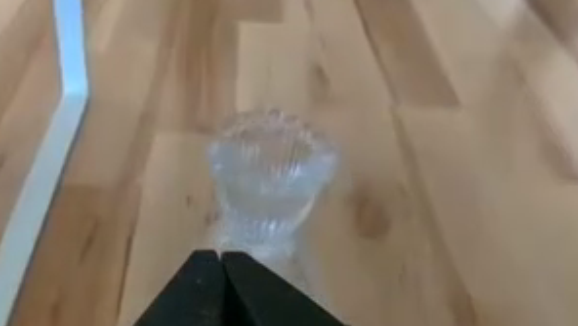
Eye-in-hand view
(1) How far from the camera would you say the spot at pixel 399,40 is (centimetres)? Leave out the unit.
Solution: 46
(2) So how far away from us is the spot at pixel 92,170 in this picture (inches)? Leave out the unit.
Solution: 12
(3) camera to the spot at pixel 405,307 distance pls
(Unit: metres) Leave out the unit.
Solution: 0.27
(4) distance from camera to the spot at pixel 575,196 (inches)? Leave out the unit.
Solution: 13
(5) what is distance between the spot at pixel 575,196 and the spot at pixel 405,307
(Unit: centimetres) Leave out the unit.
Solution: 12
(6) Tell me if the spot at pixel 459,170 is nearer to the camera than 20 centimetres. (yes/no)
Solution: No.
